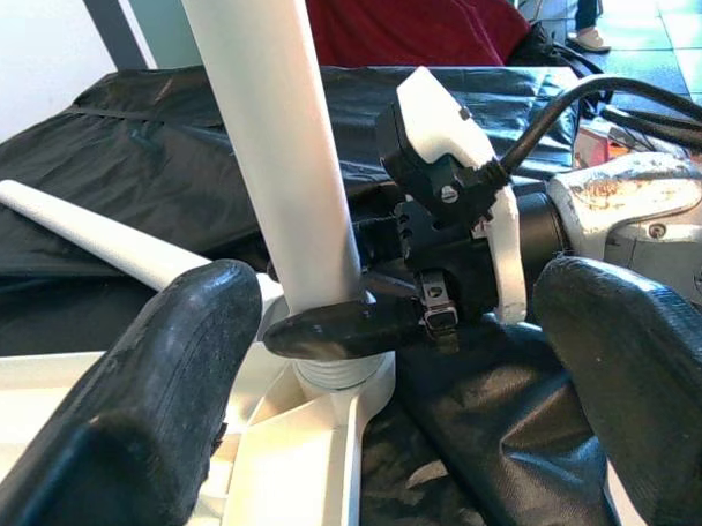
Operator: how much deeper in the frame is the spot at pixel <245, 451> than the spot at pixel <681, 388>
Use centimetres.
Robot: About 17.3 cm.
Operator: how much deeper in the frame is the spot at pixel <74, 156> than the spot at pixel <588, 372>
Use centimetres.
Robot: About 50.4 cm.
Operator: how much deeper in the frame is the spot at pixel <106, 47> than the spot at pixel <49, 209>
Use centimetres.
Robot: About 28.4 cm.
